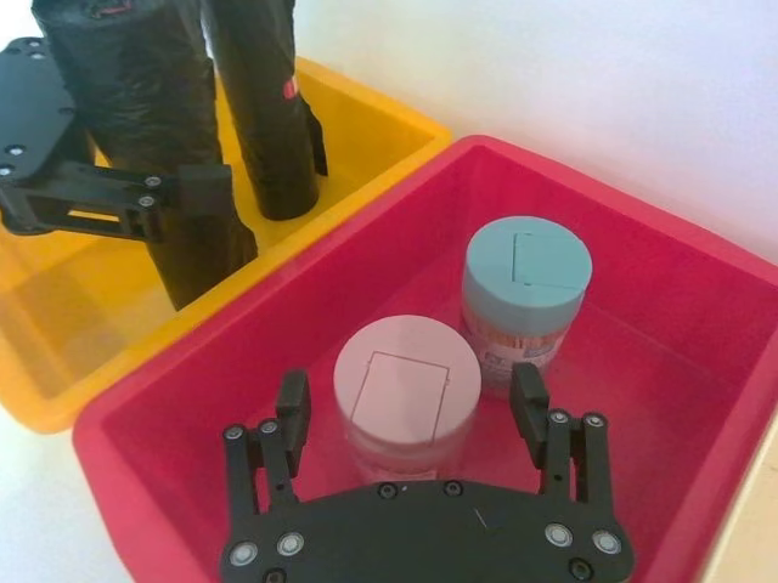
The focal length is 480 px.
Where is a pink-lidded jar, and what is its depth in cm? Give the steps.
Position in the image: (402, 380)
Edges: (336, 397), (479, 397)
Apparent span = 479 - 336 = 143 px
Physical span: about 4.6 cm
Distance = focal length * physical span / apparent span = 480 * 4.6 / 143 = 15.4 cm
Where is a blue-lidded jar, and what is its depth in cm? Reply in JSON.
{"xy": [525, 284], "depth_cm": 18.2}
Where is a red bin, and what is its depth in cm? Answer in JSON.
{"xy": [682, 315], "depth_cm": 23.0}
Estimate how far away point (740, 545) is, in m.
0.195
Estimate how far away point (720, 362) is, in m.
0.228
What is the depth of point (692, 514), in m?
0.140
